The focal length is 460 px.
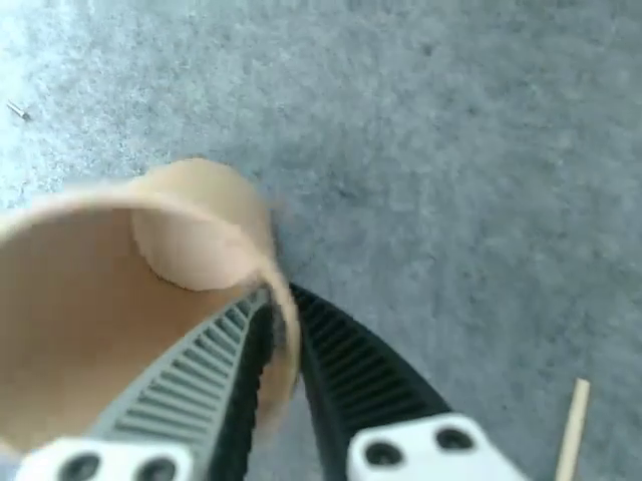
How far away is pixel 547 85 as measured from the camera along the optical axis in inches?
8.20

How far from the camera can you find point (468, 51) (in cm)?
20.7

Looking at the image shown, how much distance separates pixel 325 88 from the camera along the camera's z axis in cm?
20.5

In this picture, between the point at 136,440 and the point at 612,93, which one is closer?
the point at 136,440

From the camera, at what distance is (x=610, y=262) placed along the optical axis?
208mm

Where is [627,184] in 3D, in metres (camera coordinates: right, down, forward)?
(0.143, -0.025, 0.208)

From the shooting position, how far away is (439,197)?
20.7 centimetres

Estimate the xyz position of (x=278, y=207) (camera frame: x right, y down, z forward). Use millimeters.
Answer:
(-16, -14, 207)

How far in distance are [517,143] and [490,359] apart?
0.099 metres

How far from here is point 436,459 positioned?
73mm

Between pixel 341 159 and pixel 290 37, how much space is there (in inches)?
2.33

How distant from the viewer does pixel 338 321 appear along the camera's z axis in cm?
11.6

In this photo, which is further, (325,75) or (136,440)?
(325,75)

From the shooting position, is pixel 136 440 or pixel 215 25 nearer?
pixel 136 440

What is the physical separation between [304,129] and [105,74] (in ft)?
0.307

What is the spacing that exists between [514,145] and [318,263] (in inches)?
4.10

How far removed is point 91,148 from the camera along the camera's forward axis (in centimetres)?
20.8

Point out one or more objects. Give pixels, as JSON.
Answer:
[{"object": "tan paper cup", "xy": [90, 311]}]
